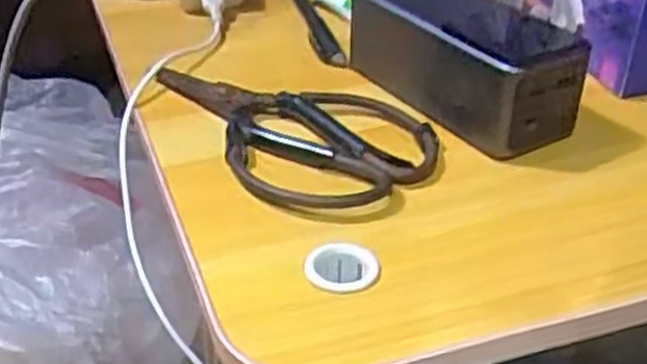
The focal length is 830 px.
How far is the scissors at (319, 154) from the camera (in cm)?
42.4
